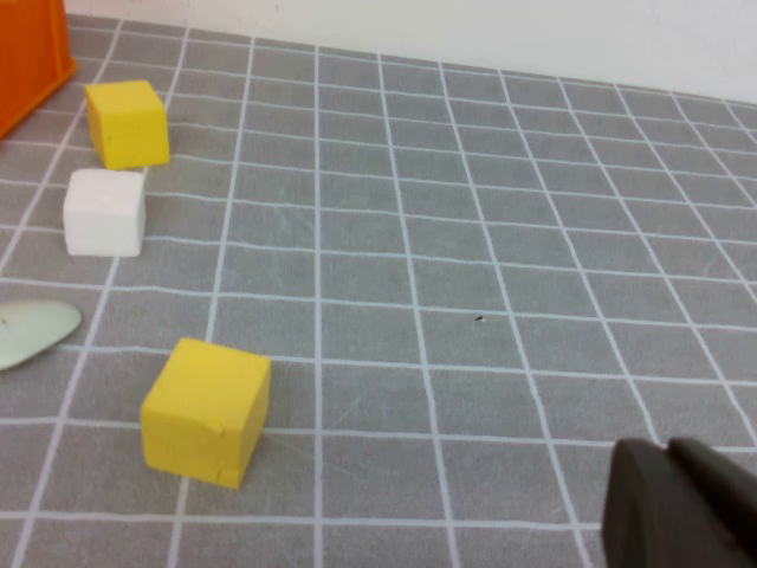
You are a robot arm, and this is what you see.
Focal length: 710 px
Q1. What's the depth to the yellow cube located at (204, 413)? A rough figure will do.
A1. approx. 244 mm

Q2. Tell me how wide the yellow cube located at (204, 413) is. A rough figure will do.
A2. approx. 45 mm

